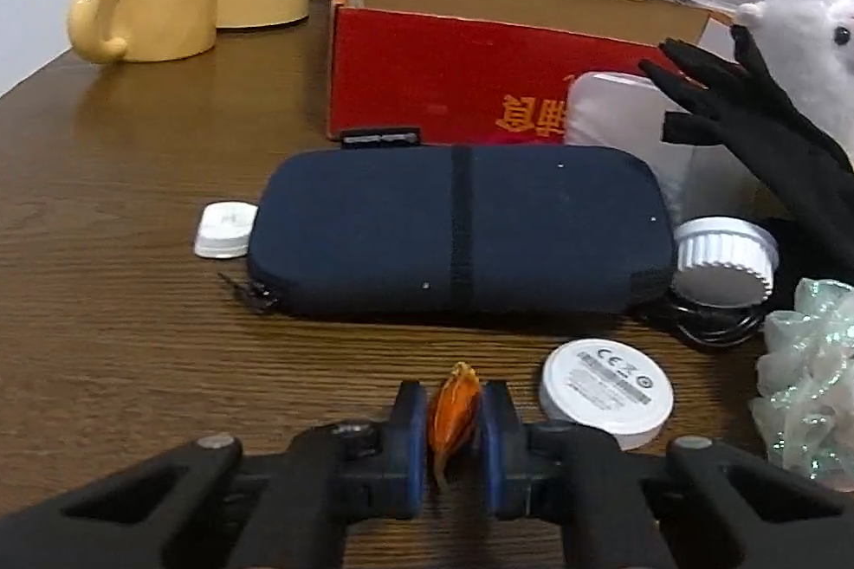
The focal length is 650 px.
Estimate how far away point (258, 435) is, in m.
0.162
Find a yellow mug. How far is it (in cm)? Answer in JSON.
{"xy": [150, 1], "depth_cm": 39.1}
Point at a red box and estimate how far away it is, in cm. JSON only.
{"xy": [453, 55], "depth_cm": 30.5}
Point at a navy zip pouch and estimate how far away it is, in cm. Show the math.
Pixel: (516, 227)
Edges: (252, 233), (670, 228)
Apparent span = sqrt((670 - 252)^2 + (233 - 228)^2) = 418 px
Actual span ≈ 13.7 cm
Distance from the camera = focal length * actual span / apparent span = 650 * 13.7 / 418 = 21.3 cm
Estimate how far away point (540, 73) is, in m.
0.314
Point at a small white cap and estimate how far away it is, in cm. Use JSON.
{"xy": [223, 235], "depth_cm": 22.5}
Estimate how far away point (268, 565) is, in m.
0.062
